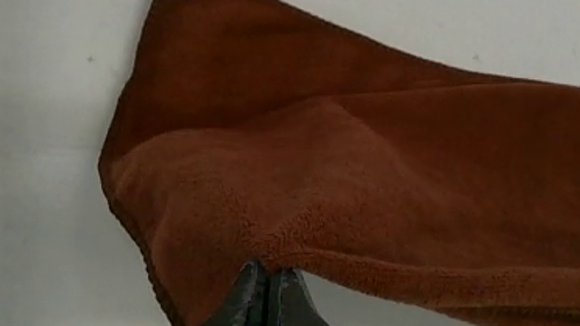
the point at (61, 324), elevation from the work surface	0.0 cm
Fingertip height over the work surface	16.9 cm
